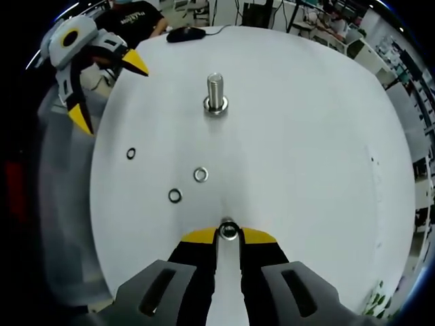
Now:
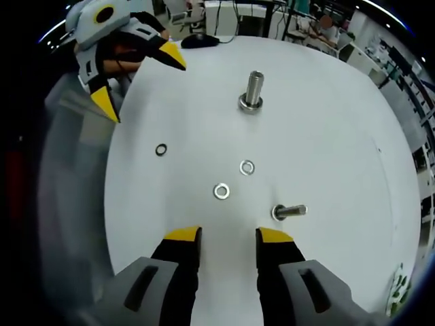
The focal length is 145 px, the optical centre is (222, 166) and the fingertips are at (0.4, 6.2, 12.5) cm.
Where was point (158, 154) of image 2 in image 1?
[128, 158]
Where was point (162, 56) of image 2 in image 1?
[127, 65]
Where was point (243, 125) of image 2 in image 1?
[207, 129]
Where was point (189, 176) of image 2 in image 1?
[150, 179]
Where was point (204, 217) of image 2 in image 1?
[162, 218]
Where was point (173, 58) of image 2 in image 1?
[135, 66]
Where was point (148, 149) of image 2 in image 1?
[122, 152]
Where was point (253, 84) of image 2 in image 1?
[213, 88]
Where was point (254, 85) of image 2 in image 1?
[214, 89]
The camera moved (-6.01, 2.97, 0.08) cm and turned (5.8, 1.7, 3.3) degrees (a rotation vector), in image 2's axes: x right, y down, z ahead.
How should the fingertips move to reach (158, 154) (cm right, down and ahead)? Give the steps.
Same point in image 1: (128, 158)
Lens distortion: too large to triangulate
Depth by eye ≈ 18.4 cm
Right of the camera ≈ -8.8 cm
Down from the camera ≈ -1.6 cm
From the fingertips = (right, down, depth) - fingertips = (-8.8, -1.6, 18.4) - (0.4, 6.2, 12.5) = (-9.2, -7.8, 5.9) cm
If I closed now, would that point be between the fingertips? no
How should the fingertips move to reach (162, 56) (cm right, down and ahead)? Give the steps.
Same point in image 1: (127, 65)
Lens distortion: too large to triangulate
Depth by eye ≈ 13.4 cm
Right of the camera ≈ -7.7 cm
Down from the camera ≈ -14.1 cm
From the fingertips = (right, down, depth) - fingertips = (-7.7, -14.1, 13.4) - (0.4, 6.2, 12.5) = (-8.1, -20.3, 0.9) cm
If I closed now, would that point be between the fingertips? no
